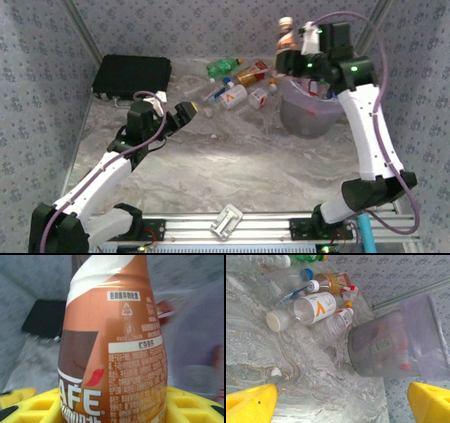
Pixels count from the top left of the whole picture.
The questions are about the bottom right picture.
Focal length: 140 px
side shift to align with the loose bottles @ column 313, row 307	0.06 m to the left.
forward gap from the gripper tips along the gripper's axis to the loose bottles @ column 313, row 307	0.23 m.
